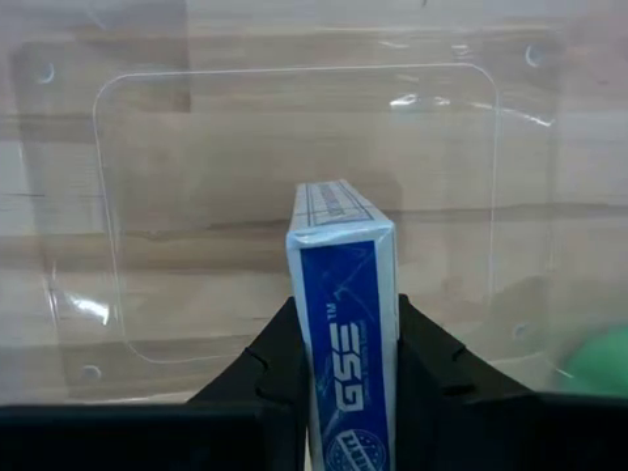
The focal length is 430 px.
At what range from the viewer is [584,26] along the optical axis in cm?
16.2

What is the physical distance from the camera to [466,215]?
6.71 inches

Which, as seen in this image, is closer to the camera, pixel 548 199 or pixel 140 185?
pixel 140 185

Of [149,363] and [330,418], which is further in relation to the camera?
[149,363]

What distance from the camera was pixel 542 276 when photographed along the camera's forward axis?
0.180 metres

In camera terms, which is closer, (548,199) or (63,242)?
(63,242)

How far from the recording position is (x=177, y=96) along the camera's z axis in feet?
0.485

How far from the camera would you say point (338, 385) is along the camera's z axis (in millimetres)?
76

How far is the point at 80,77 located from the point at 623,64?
20.1 centimetres

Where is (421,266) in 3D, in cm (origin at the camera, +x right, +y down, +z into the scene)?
(4.3, 1.2, 17.2)

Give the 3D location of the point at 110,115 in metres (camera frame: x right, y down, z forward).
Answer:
(-0.072, -0.042, 0.146)

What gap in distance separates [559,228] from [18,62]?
21.2cm

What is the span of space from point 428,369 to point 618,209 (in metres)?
0.158

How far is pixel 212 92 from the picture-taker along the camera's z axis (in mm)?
149

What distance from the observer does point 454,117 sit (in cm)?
16.2

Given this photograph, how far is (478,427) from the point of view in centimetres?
5.0

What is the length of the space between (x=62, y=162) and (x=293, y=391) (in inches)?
5.19
